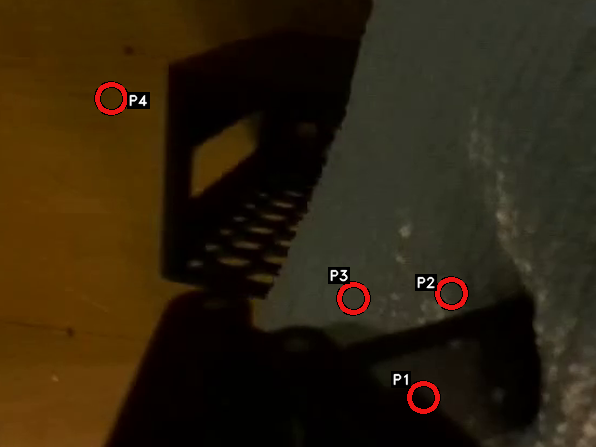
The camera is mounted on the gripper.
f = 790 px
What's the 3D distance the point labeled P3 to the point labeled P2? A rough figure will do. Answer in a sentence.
The point labeled P3 and the point labeled P2 are 2 cm apart.
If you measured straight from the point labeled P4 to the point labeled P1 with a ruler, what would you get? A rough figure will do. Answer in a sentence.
From the point labeled P4 to the point labeled P1 it is 36 cm.
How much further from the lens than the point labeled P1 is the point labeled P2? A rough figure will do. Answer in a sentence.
From the camera, the point labeled P2 is more distant than the point labeled P1 by 3 cm.
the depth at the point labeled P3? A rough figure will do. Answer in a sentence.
In this image, the depth of the point labeled P3 is roughly 14 cm.
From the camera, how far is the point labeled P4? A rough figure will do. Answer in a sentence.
Seen from the camera, the point labeled P4 lies at a depth of 43 cm.
